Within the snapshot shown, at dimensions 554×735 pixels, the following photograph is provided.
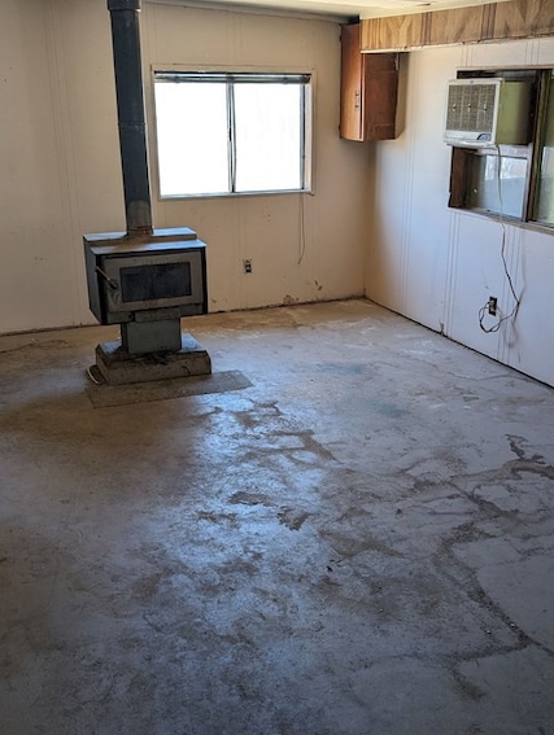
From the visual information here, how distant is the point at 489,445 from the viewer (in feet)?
13.5

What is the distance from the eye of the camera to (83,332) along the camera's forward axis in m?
6.07

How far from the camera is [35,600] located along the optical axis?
2.85m

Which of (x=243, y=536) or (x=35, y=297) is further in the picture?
(x=35, y=297)

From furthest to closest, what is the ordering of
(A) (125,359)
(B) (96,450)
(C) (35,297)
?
(C) (35,297) > (A) (125,359) > (B) (96,450)

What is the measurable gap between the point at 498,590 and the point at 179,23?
4.88 metres

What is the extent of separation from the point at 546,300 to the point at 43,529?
3.38 meters

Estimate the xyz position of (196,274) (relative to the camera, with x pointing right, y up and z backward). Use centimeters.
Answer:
(-51, 60, -488)

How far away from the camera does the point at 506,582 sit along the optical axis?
2.94 meters

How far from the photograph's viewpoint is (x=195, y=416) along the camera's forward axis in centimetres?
447

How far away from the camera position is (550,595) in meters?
2.86

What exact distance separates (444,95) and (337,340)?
199 cm

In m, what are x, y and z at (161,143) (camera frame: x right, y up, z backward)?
(-0.92, 1.79, -6.12)

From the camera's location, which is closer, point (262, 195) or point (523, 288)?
point (523, 288)

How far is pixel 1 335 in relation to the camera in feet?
19.6

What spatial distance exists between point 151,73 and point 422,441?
12.0ft

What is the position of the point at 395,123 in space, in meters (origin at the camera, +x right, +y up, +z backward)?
(0.97, 2.00, -6.26)

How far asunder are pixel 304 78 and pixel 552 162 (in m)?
2.47

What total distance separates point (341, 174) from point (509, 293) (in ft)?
7.16

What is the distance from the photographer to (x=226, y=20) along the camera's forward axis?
6.04m

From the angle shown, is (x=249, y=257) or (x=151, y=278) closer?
(x=151, y=278)

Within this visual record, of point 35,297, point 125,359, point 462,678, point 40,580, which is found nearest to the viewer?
point 462,678

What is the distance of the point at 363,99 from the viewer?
6146 millimetres
